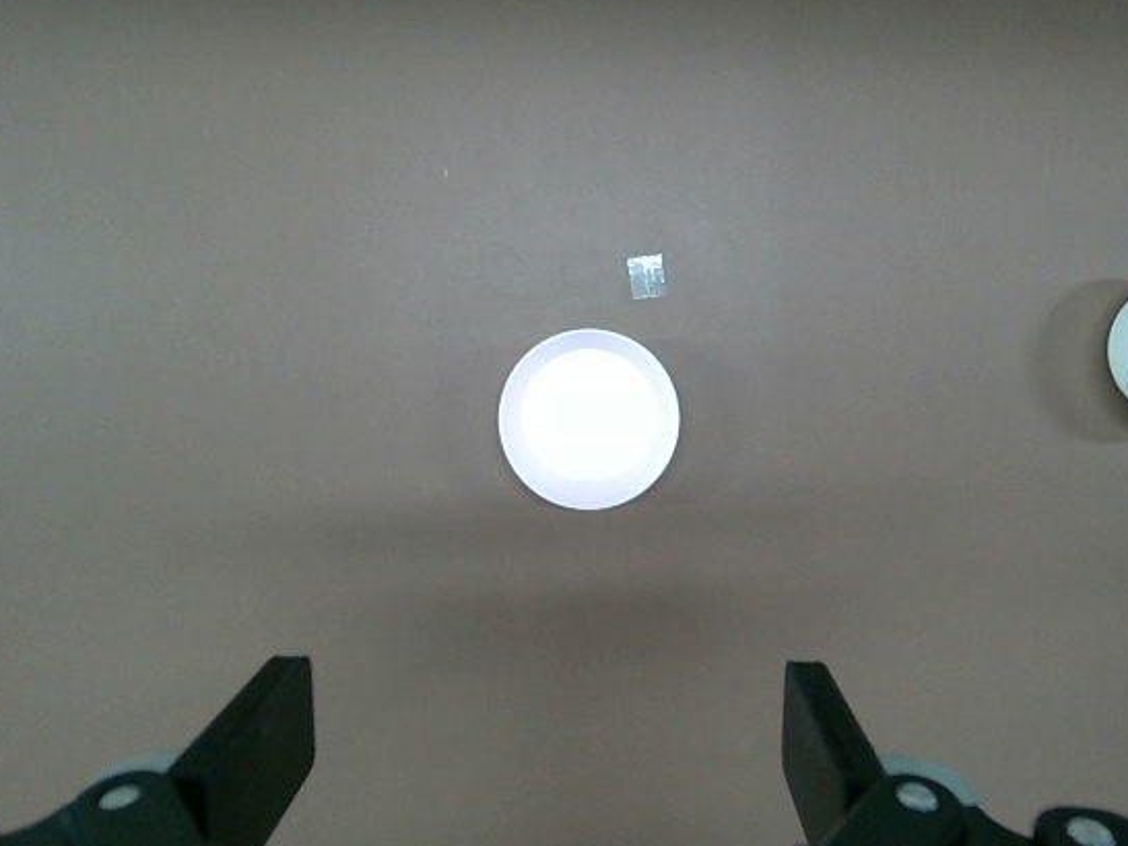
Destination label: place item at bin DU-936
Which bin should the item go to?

Bin DU-936

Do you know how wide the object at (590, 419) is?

Approximately 12.5 cm

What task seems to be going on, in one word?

Unclear

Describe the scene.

A round white dish-like object sits near the middle of a plain brownish-grey surface, with a small shiny silvery square just above it. Part of another pale round object shows at the right edge. Two dark gripper fingers reach in from the bottom corners.

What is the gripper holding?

The gripper isn't holding anything; its fingers are open and empty.

